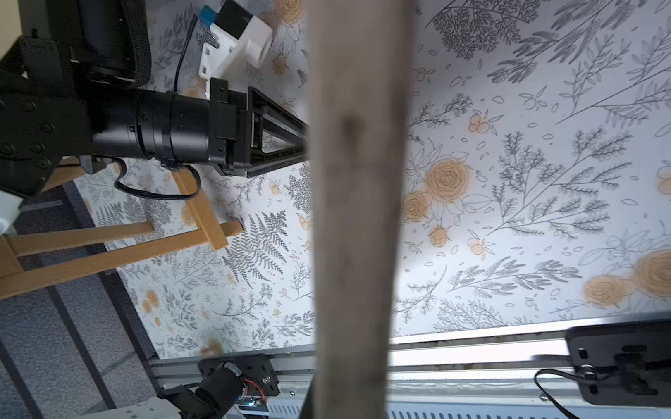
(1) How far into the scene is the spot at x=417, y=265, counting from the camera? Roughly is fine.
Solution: ~0.30 meters
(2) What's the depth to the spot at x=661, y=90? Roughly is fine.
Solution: ~0.20 meters
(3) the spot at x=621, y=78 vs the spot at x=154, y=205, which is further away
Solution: The spot at x=154, y=205
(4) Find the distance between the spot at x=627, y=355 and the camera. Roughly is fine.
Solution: ~0.23 meters
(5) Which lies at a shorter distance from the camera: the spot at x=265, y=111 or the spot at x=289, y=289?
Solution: The spot at x=265, y=111
